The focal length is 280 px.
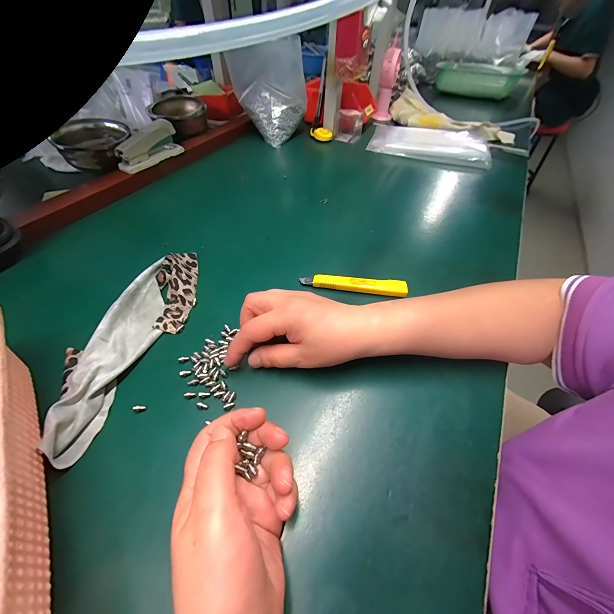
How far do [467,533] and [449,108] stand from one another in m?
1.43

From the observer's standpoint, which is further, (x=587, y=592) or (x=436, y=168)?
(x=436, y=168)

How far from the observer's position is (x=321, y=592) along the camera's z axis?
17.1 cm

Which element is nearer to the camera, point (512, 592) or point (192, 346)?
point (512, 592)

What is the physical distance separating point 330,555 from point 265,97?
79.9 cm

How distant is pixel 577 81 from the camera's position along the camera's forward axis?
1.49 metres

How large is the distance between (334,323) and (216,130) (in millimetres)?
671

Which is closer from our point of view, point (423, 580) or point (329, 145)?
point (423, 580)

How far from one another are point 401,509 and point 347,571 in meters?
0.05

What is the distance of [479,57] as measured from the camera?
1.09 metres

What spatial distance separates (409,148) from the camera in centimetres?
61.3

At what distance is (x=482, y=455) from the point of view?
0.22m

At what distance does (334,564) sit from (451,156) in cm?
70.9

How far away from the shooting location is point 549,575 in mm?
169

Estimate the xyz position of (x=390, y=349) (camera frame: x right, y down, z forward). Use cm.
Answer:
(7.4, 3.8, 24.6)

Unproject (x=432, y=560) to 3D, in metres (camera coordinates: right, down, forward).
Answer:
(0.082, 0.165, 0.180)

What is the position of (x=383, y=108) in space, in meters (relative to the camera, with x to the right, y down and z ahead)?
(0.222, -0.573, 0.799)

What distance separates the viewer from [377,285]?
33.8 cm

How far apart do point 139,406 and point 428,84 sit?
64.87 inches

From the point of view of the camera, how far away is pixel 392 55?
710 millimetres

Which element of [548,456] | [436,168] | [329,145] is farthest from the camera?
[329,145]

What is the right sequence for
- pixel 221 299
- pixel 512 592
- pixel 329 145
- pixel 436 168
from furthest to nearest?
1. pixel 329 145
2. pixel 436 168
3. pixel 221 299
4. pixel 512 592

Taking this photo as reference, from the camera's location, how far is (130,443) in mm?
226
